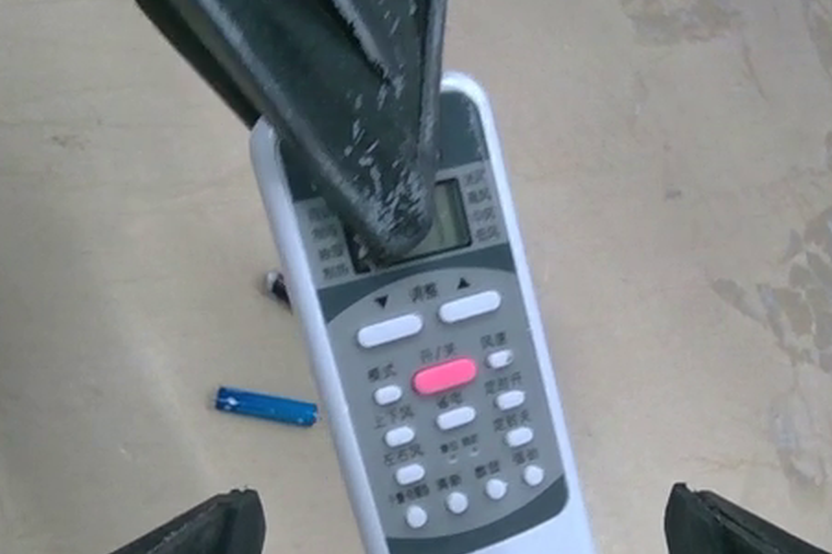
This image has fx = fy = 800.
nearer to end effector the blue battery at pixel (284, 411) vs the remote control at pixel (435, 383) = The remote control
